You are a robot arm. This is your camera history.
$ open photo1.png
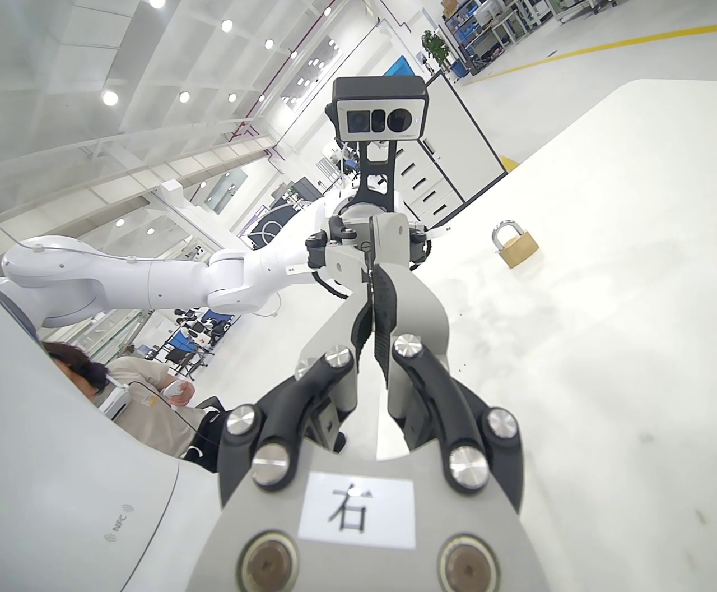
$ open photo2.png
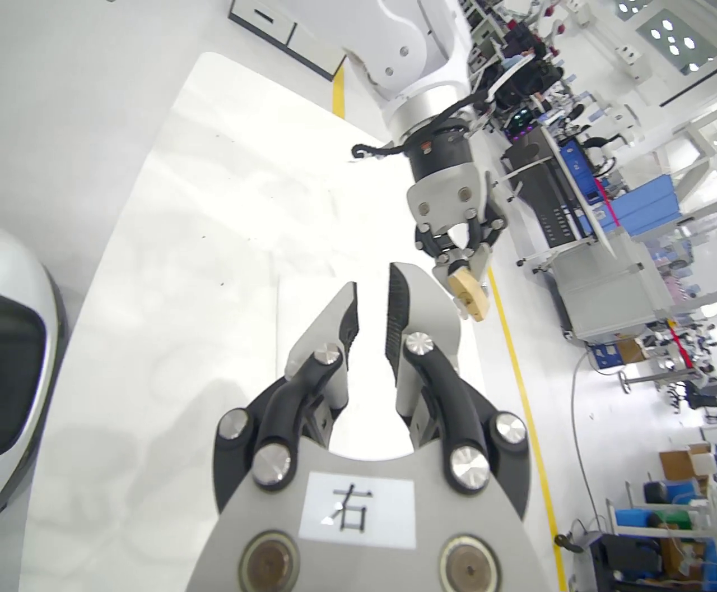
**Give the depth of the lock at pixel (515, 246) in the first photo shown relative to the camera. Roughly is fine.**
1 foot

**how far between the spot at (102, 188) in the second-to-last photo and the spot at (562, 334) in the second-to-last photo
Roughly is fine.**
18 feet

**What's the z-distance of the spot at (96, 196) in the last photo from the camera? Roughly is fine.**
3 feet

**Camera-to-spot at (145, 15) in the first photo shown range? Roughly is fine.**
8 feet

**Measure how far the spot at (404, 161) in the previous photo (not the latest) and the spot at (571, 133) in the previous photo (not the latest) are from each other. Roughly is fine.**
5 feet

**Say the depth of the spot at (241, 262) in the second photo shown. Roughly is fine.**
1 foot

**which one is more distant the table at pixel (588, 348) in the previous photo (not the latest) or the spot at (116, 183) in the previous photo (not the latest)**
the spot at (116, 183) in the previous photo (not the latest)

